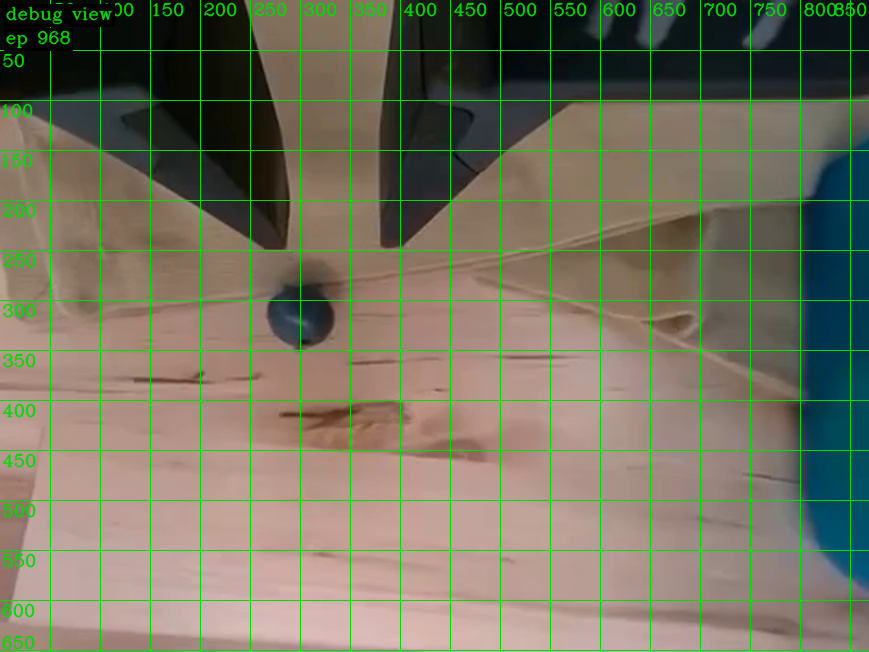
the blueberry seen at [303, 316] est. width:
15 mm
